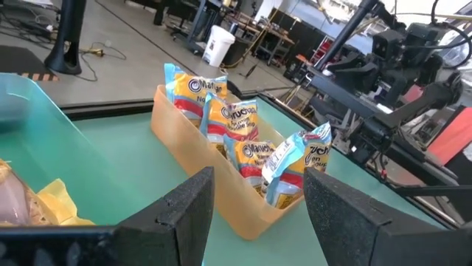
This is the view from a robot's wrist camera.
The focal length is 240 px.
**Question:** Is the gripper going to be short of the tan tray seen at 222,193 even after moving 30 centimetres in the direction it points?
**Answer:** No.

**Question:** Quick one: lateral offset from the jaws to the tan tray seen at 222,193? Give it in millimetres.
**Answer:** Left: 30 millimetres.

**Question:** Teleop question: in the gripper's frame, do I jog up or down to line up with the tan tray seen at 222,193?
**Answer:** Down.

